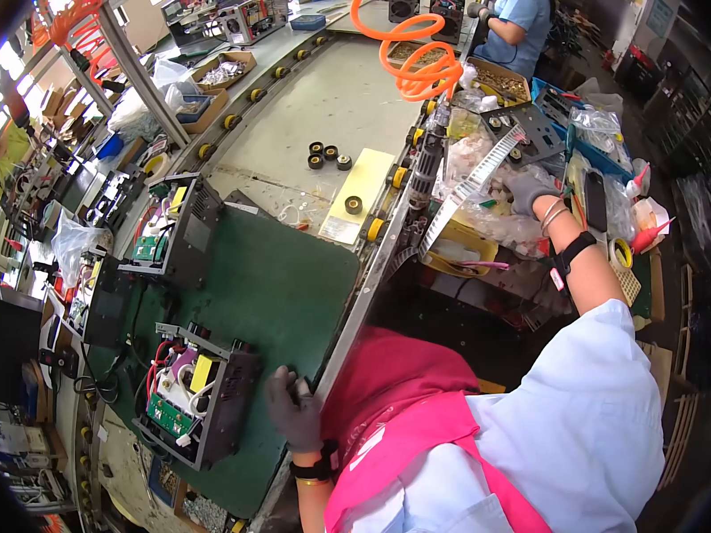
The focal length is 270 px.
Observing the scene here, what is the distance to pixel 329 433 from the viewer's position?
1.454ft

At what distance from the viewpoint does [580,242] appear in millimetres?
284

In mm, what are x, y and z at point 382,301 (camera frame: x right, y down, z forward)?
(112, 146, 1134)

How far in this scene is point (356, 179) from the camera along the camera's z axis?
630 millimetres

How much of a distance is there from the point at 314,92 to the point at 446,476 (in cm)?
100.4

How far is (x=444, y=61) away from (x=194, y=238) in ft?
1.630

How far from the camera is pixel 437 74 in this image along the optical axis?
230mm

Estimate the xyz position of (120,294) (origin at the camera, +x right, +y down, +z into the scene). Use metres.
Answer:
(-0.523, 0.065, 0.437)

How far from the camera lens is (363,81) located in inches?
29.82

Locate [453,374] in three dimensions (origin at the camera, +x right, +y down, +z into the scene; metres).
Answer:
(0.187, 0.208, 0.472)

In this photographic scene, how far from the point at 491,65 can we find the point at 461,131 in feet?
1.404

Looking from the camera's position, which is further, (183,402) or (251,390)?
(251,390)

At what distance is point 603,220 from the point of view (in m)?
0.444

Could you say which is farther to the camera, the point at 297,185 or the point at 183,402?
the point at 297,185

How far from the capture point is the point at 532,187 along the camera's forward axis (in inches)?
14.62

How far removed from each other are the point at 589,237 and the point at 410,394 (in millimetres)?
383

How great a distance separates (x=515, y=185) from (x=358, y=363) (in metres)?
0.448

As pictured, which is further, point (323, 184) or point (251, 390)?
point (323, 184)

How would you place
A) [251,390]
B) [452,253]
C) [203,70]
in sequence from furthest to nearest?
[203,70], [452,253], [251,390]

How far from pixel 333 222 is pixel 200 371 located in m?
0.407

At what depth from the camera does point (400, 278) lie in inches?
42.45

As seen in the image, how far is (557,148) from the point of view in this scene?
469mm

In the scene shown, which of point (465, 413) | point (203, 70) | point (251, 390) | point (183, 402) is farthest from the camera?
point (203, 70)
